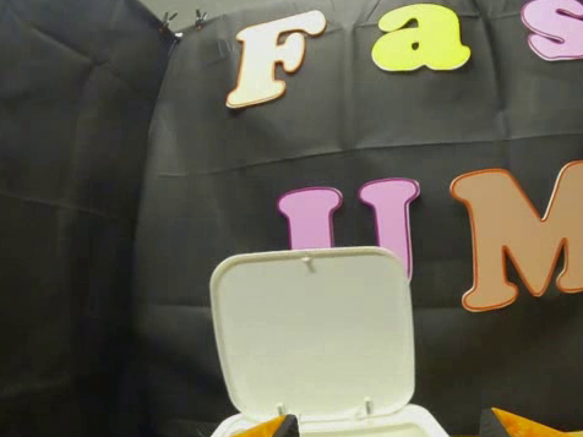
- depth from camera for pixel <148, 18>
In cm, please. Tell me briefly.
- From the viewpoint of this photo, pixel <148, 18> is 93.7 centimetres away.
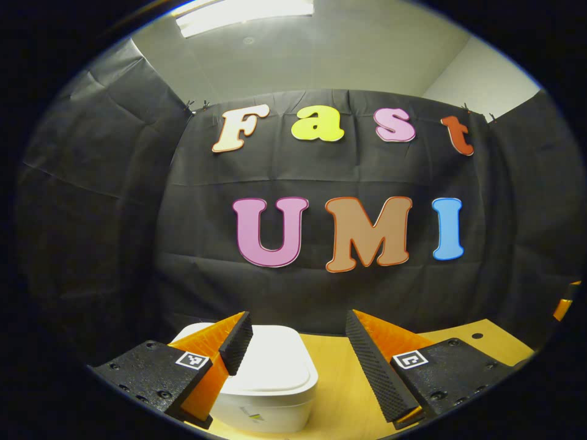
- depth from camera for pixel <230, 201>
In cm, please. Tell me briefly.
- From the viewpoint of this photo, pixel <230, 201> is 76.6 centimetres away.
